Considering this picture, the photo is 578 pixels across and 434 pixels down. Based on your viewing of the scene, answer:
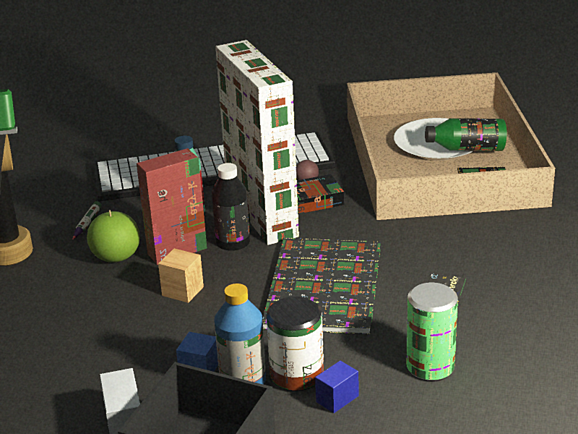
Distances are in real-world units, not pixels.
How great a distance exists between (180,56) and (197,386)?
1236 millimetres

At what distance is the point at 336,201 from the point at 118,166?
425mm

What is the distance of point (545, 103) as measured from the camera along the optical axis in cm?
223.5

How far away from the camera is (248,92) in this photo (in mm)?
1724

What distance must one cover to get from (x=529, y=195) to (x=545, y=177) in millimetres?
41

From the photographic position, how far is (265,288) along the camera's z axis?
1.714 meters

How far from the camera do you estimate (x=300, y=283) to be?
1.700m

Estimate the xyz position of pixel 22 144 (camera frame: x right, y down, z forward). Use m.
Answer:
(-0.522, -0.142, 2.174)

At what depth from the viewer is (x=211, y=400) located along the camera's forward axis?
1.443 m

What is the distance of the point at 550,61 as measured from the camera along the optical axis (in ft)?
7.919

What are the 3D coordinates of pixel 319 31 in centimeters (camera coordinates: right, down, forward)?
(7.3, -43.8, 262.0)

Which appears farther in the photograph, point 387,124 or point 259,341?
point 387,124

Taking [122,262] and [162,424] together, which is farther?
[122,262]

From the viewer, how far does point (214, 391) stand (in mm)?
1432

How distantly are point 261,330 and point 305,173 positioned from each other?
546mm

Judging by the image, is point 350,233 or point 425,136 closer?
point 350,233

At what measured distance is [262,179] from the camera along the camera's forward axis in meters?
1.763

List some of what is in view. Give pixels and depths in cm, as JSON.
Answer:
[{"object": "bottle", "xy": [230, 210], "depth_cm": 177.2}, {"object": "box", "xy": [259, 137], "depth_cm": 172.6}]
